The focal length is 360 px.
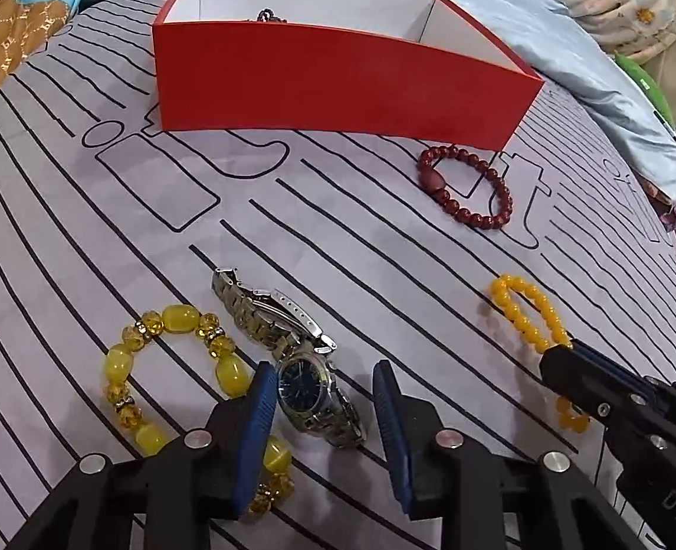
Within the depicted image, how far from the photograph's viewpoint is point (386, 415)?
94 millimetres

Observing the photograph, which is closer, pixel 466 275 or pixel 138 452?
pixel 138 452

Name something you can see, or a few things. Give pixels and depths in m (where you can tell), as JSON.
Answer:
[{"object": "chunky yellow bracelet", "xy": [181, 319]}, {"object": "bedspread", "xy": [28, 276], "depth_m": 0.115}, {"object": "silver watch", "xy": [307, 384], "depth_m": 0.116}]

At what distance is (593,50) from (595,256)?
0.933 m

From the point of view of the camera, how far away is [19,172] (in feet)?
0.449

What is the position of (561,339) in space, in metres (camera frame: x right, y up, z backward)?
(0.100, -0.029, -0.138)

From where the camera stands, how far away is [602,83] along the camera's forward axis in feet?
1.330

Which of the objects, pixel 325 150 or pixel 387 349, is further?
pixel 325 150

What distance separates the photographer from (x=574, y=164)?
0.862ft

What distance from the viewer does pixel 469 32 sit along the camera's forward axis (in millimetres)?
240

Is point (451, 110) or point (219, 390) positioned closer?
point (219, 390)

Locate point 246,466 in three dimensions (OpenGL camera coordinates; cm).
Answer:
(-2.0, -4.3, -7.2)

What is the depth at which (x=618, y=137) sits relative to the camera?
429 mm

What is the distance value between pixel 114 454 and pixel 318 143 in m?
0.177

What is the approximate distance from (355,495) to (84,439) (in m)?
0.098

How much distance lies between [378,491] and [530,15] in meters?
0.893

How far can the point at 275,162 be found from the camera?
0.177 meters

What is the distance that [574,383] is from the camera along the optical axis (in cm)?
11.6
